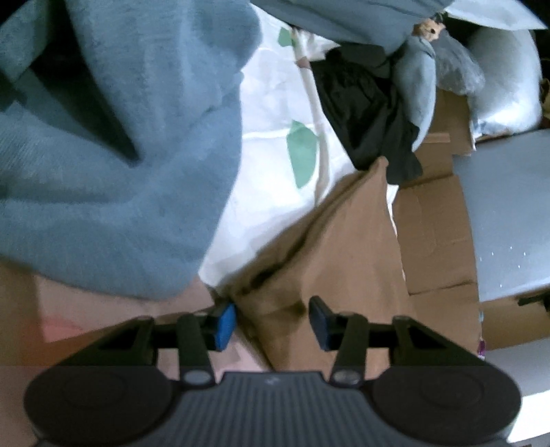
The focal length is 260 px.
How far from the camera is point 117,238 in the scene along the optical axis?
8.9 cm

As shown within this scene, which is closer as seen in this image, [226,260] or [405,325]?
[405,325]

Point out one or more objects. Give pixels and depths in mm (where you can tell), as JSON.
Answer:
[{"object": "bulky blue-grey fleece", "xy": [113, 154], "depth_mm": 73}, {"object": "white sheet", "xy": [275, 113], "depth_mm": 217}, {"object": "black garment", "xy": [364, 106], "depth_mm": 338}, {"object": "brown garment", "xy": [347, 248]}]

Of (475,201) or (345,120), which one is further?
(475,201)

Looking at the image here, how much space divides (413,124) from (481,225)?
0.450 metres

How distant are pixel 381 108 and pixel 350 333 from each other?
1.249 ft

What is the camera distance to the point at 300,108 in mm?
254

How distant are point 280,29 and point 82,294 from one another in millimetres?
389

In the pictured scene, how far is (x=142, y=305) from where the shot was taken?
0.338ft

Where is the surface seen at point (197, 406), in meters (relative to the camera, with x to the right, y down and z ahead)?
(-0.018, 0.038, 0.046)

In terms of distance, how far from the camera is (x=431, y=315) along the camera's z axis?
642 mm

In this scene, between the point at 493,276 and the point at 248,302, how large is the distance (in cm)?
81.2

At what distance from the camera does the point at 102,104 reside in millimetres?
65

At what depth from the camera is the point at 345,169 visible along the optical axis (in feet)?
1.042

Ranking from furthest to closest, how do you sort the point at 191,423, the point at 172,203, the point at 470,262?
1. the point at 470,262
2. the point at 172,203
3. the point at 191,423

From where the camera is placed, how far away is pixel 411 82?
349 mm

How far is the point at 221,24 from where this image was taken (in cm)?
9.4

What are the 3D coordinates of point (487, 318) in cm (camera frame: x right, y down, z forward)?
(90.8, 34.4, 76.5)
